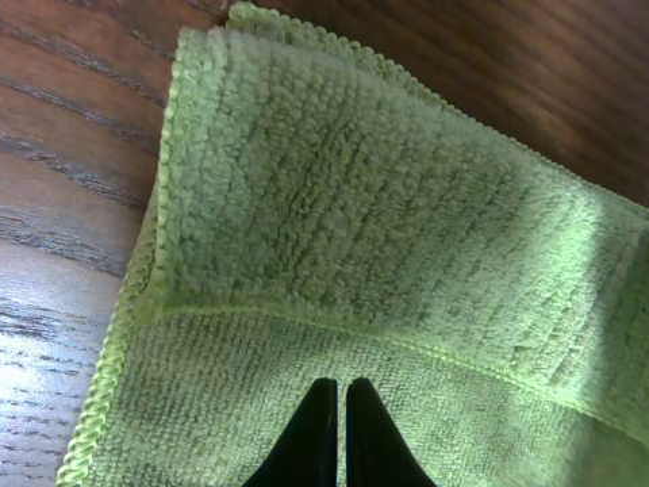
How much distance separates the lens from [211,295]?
9.9cm

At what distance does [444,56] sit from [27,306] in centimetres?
11.5

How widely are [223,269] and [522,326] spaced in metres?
0.088

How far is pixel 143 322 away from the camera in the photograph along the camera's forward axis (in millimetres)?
98

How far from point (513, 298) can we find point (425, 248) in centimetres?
3.4

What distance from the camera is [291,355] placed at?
4.28 inches

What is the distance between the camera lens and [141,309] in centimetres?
9.7

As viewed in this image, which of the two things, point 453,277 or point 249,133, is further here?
point 453,277

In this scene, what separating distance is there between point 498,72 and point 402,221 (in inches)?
2.04

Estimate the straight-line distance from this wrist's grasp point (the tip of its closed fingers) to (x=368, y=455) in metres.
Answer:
0.034

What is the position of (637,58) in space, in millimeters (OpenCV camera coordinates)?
(97, -58, 132)

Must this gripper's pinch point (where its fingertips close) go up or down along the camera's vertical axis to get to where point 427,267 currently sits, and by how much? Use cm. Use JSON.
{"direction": "up", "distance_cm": 2.8}

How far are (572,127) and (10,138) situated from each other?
0.474 feet

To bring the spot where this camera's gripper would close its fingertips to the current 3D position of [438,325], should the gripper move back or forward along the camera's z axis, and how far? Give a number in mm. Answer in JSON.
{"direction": "forward", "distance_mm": 24}

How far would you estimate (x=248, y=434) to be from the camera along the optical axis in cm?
10.9

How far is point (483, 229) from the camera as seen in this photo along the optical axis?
0.114 metres

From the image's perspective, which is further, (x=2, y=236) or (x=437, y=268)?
(x=437, y=268)

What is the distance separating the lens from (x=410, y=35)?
4.30 inches

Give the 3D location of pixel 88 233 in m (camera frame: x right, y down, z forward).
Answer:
(-0.051, -0.002, 0.096)

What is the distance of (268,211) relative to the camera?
3.86 inches

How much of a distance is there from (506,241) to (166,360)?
0.091 meters

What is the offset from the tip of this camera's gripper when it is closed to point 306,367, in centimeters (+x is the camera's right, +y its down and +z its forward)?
(-0.7, -0.3, 1.5)

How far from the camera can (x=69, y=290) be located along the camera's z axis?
9.7 centimetres

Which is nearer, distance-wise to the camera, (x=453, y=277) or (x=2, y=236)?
(x=2, y=236)

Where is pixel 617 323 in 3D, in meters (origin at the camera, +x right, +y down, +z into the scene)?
(0.095, 0.026, 0.138)
